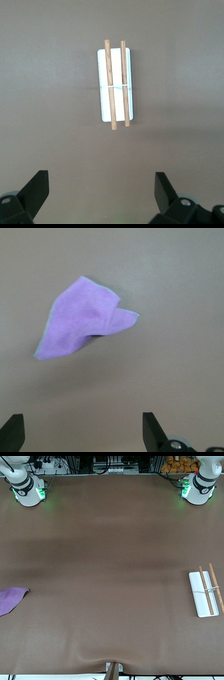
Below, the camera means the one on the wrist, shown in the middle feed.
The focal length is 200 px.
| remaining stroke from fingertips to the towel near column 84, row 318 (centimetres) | 33.2 |
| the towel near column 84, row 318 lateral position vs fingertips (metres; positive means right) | -0.018 |
